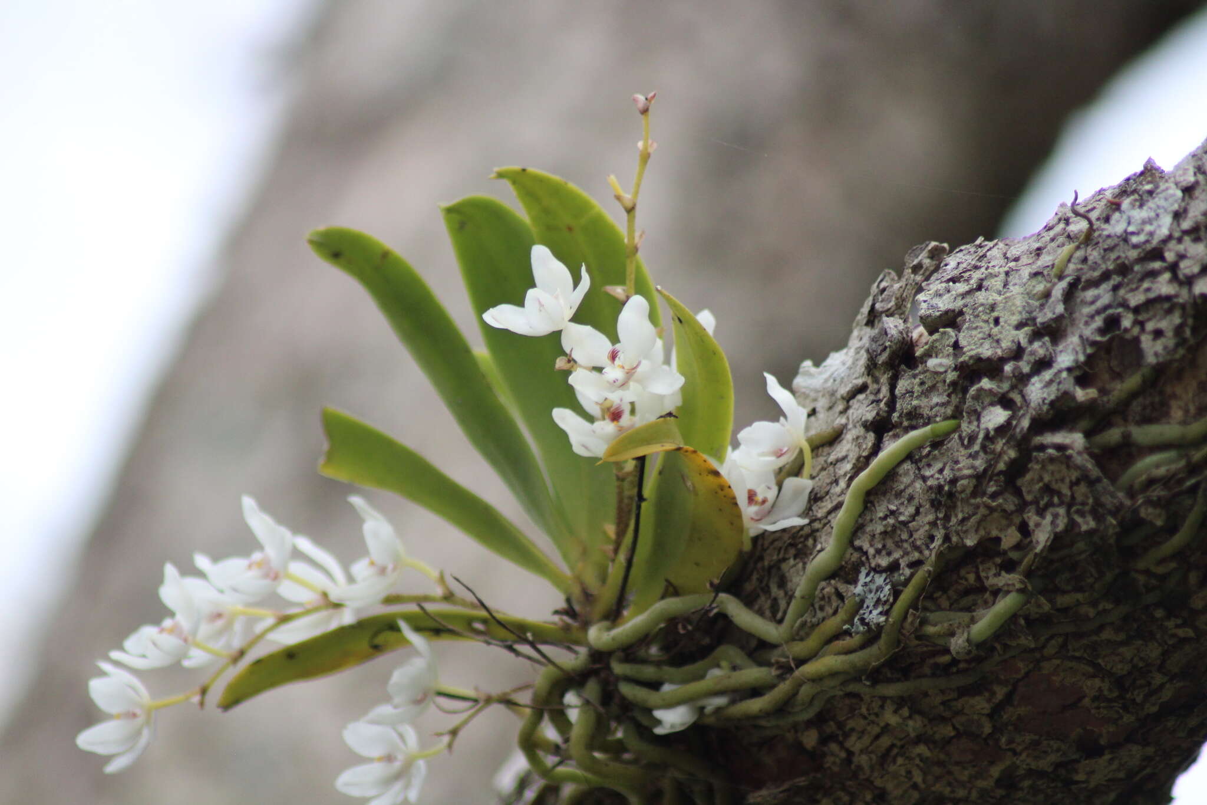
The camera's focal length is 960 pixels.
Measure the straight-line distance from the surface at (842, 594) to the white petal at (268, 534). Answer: About 4.4 inches
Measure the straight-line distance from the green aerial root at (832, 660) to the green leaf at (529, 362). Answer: About 3.5 inches
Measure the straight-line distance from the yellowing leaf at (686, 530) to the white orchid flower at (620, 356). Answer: About 1.4 inches
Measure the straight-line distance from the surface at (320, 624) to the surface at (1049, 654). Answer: About 5.6 inches
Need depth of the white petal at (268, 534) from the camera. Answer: About 7.6 inches
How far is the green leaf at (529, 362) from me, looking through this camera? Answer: About 8.2 inches
